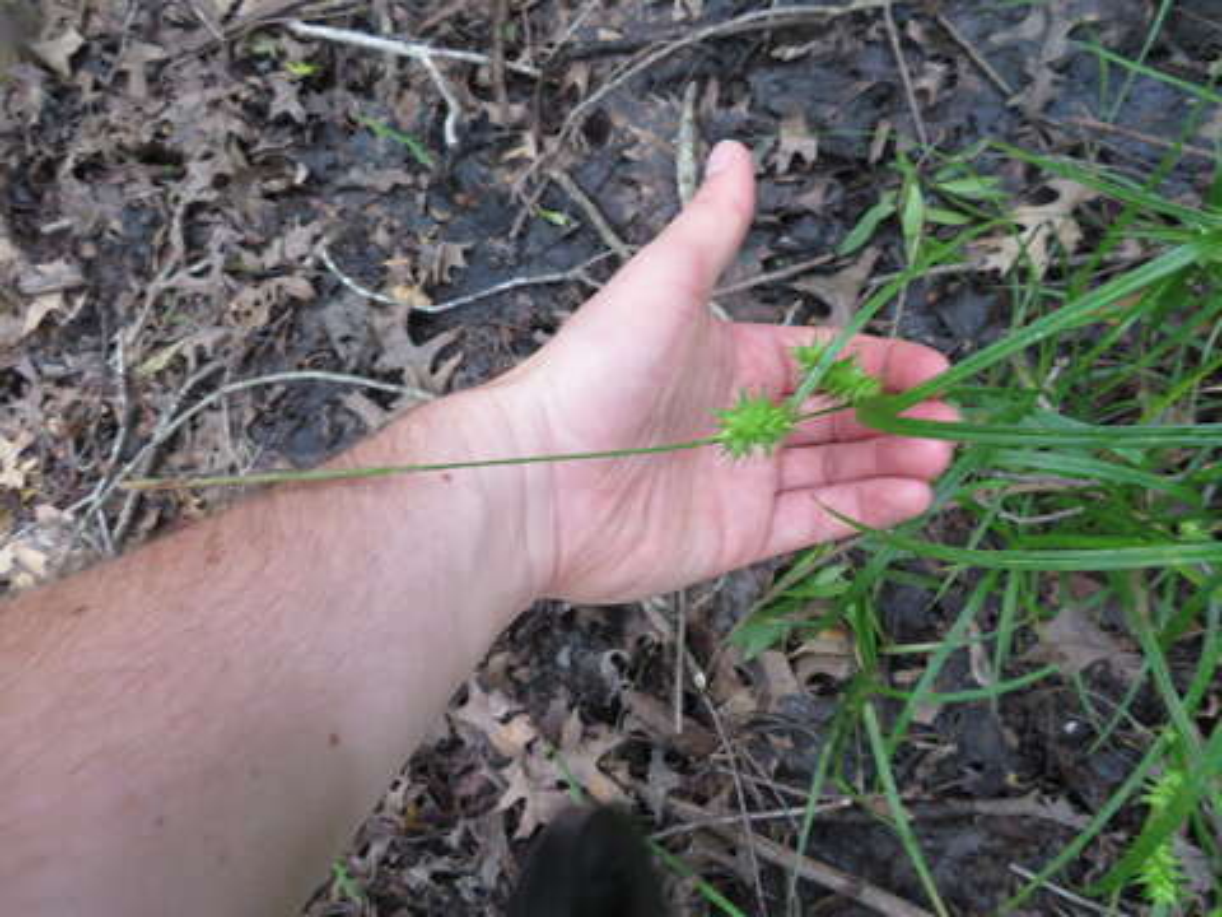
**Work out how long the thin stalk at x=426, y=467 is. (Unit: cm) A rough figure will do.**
28 cm

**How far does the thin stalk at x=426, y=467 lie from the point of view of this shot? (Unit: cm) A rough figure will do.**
42 cm

